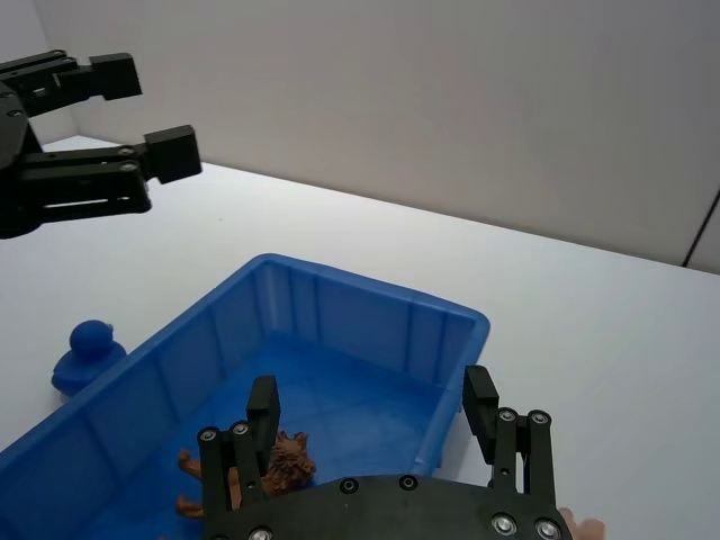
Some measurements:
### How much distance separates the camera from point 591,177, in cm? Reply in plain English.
As far as I can tell, point 591,177 is 46.4 cm from the camera.

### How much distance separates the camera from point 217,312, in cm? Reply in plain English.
As far as I can tell, point 217,312 is 30.4 cm from the camera.

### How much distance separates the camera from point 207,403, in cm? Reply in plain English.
As far as I can tell, point 207,403 is 31.2 cm from the camera.

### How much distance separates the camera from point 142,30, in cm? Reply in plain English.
As far as I can tell, point 142,30 is 63.3 cm from the camera.

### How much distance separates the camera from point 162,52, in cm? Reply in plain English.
As far as I can tell, point 162,52 is 63.5 cm from the camera.

